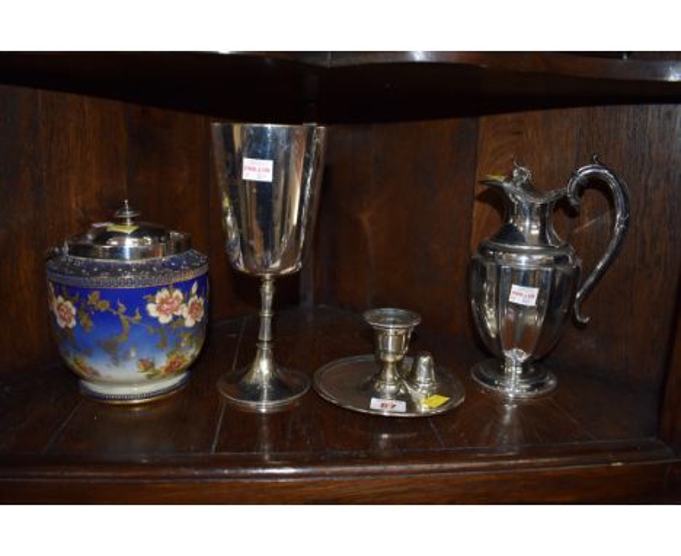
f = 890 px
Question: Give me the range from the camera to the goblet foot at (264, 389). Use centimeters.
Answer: The camera is 73.4cm from the goblet foot at (264, 389).

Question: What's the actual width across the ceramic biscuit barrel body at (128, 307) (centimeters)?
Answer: I'd say 12.3cm.

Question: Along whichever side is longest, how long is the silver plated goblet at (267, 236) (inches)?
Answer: Roughly 8.7in.

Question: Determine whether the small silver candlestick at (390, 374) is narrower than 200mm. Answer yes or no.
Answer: yes

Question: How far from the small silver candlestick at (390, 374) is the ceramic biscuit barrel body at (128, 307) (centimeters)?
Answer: Best guess: 22.2cm.

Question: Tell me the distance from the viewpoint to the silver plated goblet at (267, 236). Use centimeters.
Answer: I'd estimate 69.0cm.

